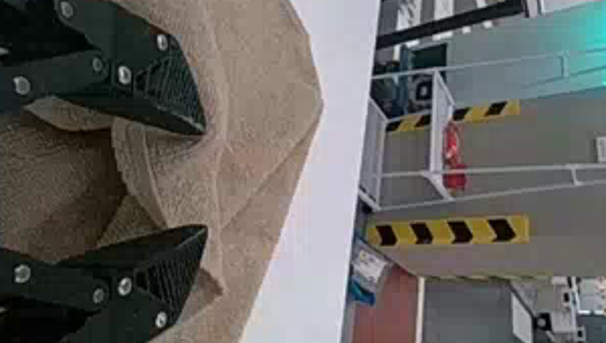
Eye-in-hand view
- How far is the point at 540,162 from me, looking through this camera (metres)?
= 1.86
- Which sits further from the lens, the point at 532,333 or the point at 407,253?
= point at 532,333
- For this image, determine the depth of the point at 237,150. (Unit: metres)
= 0.31
